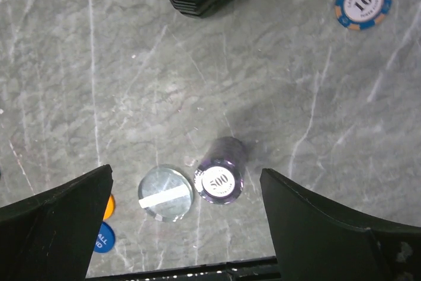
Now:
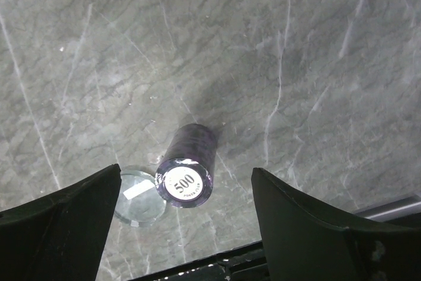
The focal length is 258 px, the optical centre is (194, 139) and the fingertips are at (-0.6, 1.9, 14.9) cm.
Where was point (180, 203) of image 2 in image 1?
[212, 199]
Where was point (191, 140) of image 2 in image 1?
[228, 148]
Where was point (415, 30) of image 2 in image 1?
out of view
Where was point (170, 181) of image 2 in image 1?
[207, 178]
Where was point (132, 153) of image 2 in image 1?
[171, 153]
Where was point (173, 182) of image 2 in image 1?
[209, 179]
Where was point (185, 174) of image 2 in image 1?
[221, 174]
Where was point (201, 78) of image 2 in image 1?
[244, 99]
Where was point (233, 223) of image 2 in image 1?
[248, 235]
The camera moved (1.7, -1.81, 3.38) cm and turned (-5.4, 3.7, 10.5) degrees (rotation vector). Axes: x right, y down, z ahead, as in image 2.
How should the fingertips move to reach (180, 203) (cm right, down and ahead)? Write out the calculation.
Same point in image 1: (212, 199)
Lens distortion: small
Without the rotation = (212, 199) rotated by (5.4, -3.7, -10.5) degrees = (203, 171)
Shift in y = 171 - 203 = -32 px
Pixels from centre = 171 - 139 = 32 px
Depth = (focal length × move down - pixels from centre × move ahead) / shift = (258 × (-1.81) - 32 × 3.38) / (-32) = (-466.98 - 108.16) / (-32) = -575.14 / (-32) = 18.0 cm
Right of the camera = (x - centre x) × depth / focal length = (180 - 194) × 18.0 / 258 = -1.0 cm
Down from the camera = (y - centre y) × depth / focal length = (203 - 139) × 18.0 / 258 = 4.5 cm
Offset = (right, down, depth) - fingertips = (-1.0, 4.5, 18.0) - (-0.6, 1.9, 14.9) = (-0.4, 2.6, 3.1) cm
Between the fingers? no
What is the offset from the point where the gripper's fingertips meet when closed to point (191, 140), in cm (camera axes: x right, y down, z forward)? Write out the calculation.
Same point in image 1: (228, 148)
Lens distortion: small
Without the rotation = (228, 148) rotated by (5.4, -3.7, -10.5) degrees = (210, 119)
Shift in y = 119 - 140 = -21 px
Pixels from centre = 119 - 139 = -20 px
Depth = (focal length × move down - pixels from centre × move ahead) / shift = (258 × (-1.81) - (-20) × 3.38) / (-21) = (-466.98 - (-67.6)) / (-21) = -399.38 / (-21) = 19.0 cm
Right of the camera = (x - centre x) × depth / focal length = (191 - 194) × 19.0 / 258 = -0.2 cm
Down from the camera = (y - centre y) × depth / focal length = (140 - 139) × 19.0 / 258 = 0.1 cm
Offset = (right, down, depth) - fingertips = (-0.2, 0.1, 19.0) - (-0.6, 1.9, 14.9) = (0.4, -1.8, 4.1) cm
Between the fingers? no
